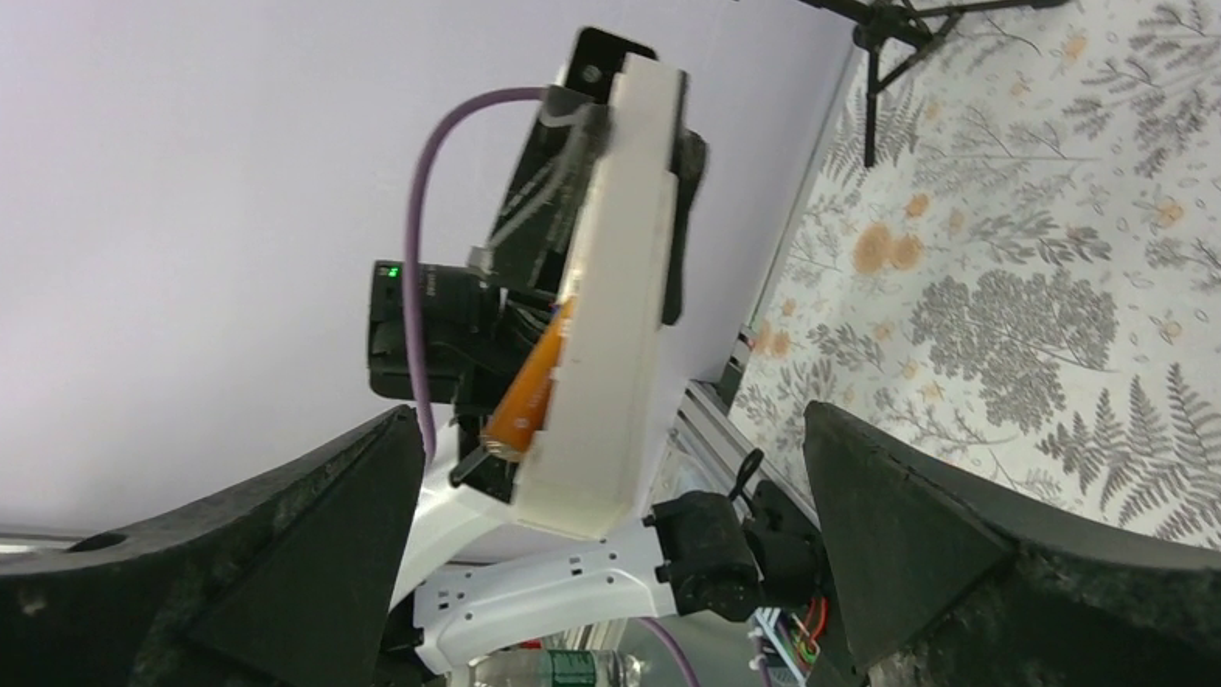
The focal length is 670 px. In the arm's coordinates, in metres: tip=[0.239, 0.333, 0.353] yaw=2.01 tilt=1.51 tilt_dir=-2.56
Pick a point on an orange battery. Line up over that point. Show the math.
Orange battery: pixel (527, 392)
Where the gripper would land: (613, 419)
Offset right in the image ≈ -0.006 m
Offset up in the image ≈ 0.006 m
Image right, in the arm's axes = (cos(yaw), sin(yaw)) = (cos(2.01), sin(2.01)) = (-0.425, 0.905)
Image up, in the arm's axes = (-sin(yaw), cos(yaw)) = (-0.905, -0.425)
Move = offset right × image right + offset up × image up = -0.006 × (-0.425, 0.905) + 0.006 × (-0.905, -0.425) = (-0.003, -0.008) m
Target = tip + move = (0.239, 0.333) + (-0.003, -0.008) = (0.236, 0.325) m
Length of the move = √((-0.003)² + (-0.008)²) = 0.009 m
Lined up before moving (within 0.02 m)? 0.009 < 0.02, so yes
